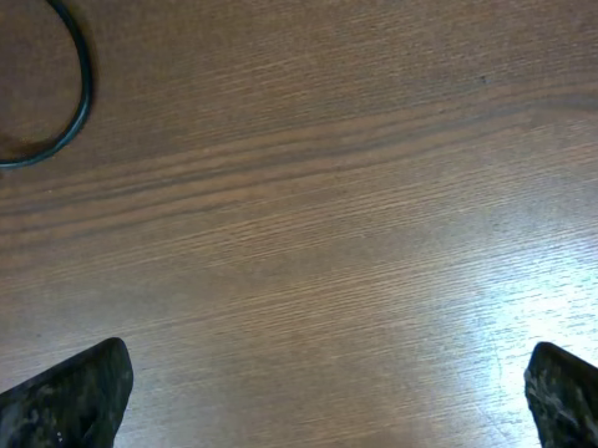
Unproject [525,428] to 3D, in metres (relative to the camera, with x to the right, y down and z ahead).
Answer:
(0.159, 0.144, 0.272)

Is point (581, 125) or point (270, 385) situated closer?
point (581, 125)

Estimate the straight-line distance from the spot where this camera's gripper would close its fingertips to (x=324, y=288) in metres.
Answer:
0.167

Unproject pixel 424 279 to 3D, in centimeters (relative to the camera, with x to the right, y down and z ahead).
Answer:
(8.1, 3.6, 25.6)

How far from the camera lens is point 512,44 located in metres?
0.226

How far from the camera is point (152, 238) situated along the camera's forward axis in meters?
0.261

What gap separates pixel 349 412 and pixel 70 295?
201mm

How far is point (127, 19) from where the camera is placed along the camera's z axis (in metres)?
0.237

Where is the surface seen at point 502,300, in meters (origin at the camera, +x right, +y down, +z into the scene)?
(0.134, 0.050, 0.255)

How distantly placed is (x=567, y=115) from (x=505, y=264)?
9.9 centimetres

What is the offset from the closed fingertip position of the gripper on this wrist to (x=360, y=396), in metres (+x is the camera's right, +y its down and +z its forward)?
(0.036, 0.084, 0.179)

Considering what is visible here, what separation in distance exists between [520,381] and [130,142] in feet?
0.978

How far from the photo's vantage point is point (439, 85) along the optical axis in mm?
233

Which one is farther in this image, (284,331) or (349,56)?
(284,331)

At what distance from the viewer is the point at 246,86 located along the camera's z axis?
0.240 m

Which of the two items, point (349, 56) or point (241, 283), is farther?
point (241, 283)

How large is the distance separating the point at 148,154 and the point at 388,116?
14.6 centimetres

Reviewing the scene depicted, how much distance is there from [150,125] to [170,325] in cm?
12.8

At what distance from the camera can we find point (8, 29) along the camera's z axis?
24.2cm

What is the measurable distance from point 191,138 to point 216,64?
0.046m

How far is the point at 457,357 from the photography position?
26.5cm

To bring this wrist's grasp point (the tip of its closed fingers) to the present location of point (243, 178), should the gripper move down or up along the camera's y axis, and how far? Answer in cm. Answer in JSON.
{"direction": "up", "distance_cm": 6.2}

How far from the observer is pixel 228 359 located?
27.4 cm

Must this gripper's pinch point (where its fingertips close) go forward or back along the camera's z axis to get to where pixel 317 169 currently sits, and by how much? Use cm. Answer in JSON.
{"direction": "forward", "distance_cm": 15.2}

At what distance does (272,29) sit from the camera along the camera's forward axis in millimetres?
233
